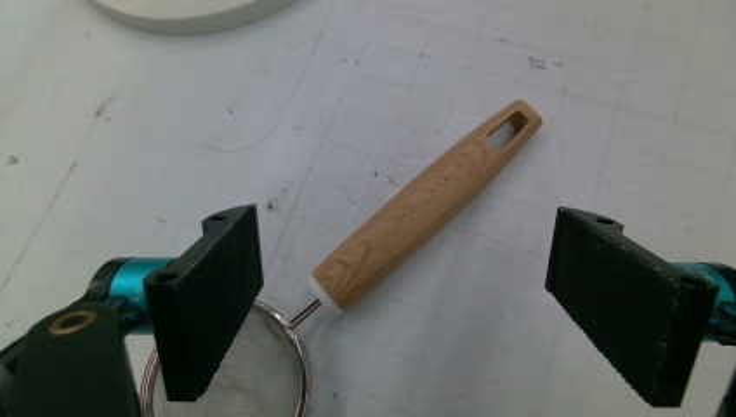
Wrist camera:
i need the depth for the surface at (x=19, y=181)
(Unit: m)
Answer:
About 0.20 m from the camera.
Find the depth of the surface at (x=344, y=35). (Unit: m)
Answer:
I'd say 0.20 m.
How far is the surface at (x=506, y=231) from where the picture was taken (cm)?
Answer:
The camera is 16 cm from the surface at (x=506, y=231).
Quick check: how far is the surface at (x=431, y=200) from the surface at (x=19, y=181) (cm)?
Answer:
Approximately 22 cm.
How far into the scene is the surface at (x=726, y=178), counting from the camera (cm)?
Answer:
Somewhere near 16 cm.
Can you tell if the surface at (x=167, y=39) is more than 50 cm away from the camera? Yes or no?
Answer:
No
